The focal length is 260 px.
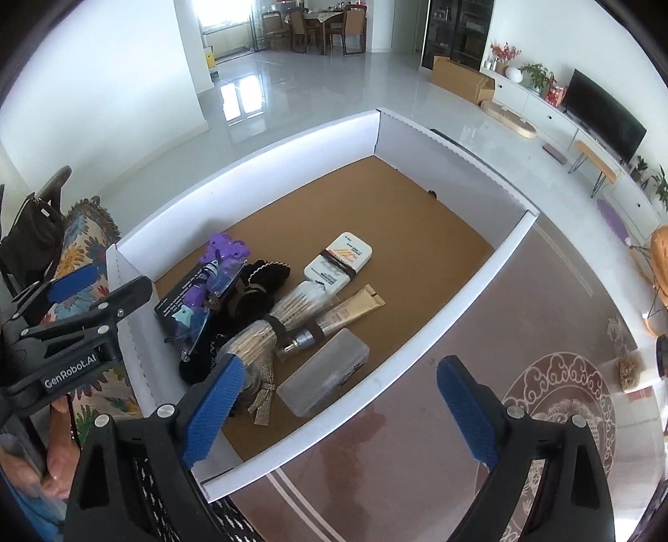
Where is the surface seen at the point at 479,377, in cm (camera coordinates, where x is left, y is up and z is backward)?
(-18.3, -11.9, -28.3)

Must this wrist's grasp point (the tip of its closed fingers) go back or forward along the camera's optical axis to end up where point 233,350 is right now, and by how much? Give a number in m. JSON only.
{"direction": "forward", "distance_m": 0.119}

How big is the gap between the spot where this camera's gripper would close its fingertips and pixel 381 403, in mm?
184

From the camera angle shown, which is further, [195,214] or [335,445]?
[195,214]

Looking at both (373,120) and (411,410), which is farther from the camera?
(373,120)

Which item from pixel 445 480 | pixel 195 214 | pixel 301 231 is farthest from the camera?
pixel 301 231

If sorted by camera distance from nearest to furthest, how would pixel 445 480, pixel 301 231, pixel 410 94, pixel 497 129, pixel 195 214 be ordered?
1. pixel 445 480
2. pixel 195 214
3. pixel 301 231
4. pixel 497 129
5. pixel 410 94

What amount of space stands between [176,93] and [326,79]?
161.4 centimetres

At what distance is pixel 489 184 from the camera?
30.8 cm

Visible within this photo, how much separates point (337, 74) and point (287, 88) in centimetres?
69.1

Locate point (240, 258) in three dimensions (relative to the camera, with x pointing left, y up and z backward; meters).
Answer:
(0.132, 0.037, -0.327)

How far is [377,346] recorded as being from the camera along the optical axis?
311 millimetres

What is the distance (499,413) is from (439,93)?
295.8cm

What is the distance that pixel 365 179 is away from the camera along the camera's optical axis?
1.460ft

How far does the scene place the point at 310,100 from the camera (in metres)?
1.80

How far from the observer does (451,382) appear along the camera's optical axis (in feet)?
0.29

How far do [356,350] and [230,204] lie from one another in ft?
0.95

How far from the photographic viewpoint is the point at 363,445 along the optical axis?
25.3 cm

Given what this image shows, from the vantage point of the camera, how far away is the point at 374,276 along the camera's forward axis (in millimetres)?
354

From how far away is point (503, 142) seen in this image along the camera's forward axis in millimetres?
1541

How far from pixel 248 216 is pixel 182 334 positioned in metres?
0.23

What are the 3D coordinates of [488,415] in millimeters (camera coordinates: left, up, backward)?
(-48, -42, -65)

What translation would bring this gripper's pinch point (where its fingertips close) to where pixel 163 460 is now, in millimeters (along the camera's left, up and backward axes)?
(48, -10, 84)

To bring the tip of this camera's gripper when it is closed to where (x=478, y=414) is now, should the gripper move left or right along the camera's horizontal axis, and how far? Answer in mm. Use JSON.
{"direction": "right", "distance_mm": 46}

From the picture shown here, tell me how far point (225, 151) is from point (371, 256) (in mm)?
1595

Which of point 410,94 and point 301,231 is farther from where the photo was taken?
point 410,94

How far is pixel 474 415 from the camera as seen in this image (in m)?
0.07
